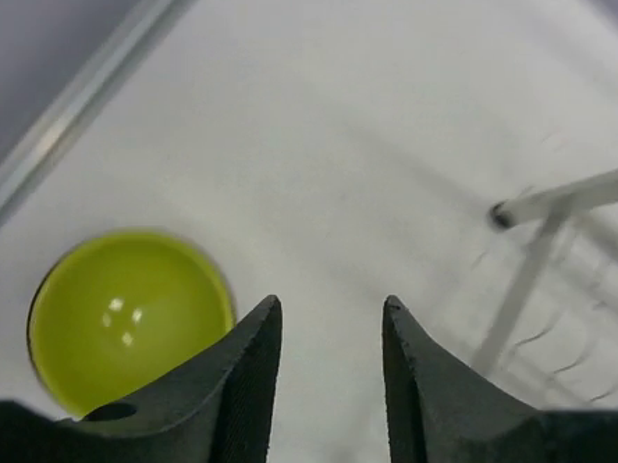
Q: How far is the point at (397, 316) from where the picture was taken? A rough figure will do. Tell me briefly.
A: The distance from the camera to the point at (397, 316) is 13cm.
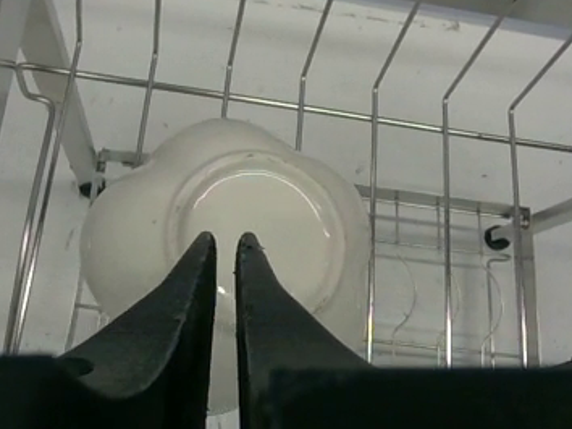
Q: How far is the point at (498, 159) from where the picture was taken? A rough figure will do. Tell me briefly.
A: The distance from the camera to the point at (498, 159) is 64cm.
